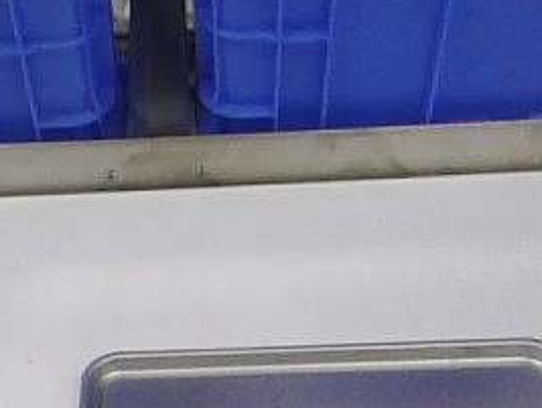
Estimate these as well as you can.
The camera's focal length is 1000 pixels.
Question: The point at <388, 358> from the point at <283, 242>, distance in meters?
Answer: 0.113 m.

Question: whether the point at <388, 358> is farther from the viewer than the point at <139, 149>
(yes/no)
Answer: No.

Question: If I drew a straight line from the point at <139, 149> to the point at <167, 258>, how long would it be in meters?
Answer: 0.079 m.

Question: What's the distance to the point at <195, 137> from the camera position in meters?
Answer: 0.610 m.

Question: How far is it from the point at <41, 15> over to the point at <415, 309> in meters?
Answer: 0.258 m.

